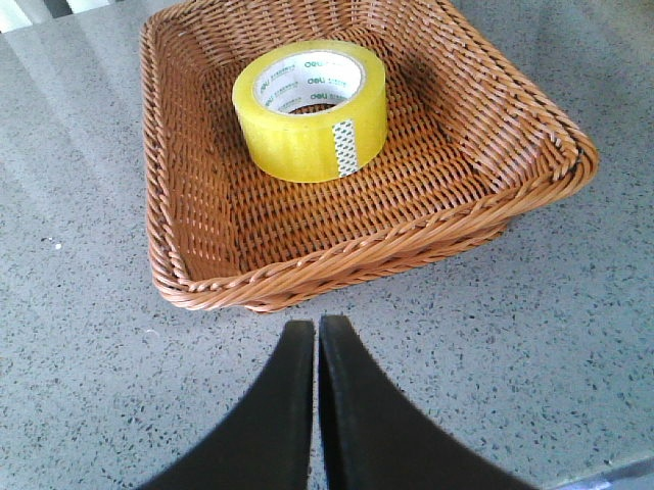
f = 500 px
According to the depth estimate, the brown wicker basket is thirty-five centimetres from the camera.
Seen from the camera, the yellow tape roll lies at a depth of forty-two centimetres.
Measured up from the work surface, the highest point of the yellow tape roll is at six centimetres.
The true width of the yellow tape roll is ten centimetres.
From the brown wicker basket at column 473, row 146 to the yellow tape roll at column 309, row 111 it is fourteen centimetres.
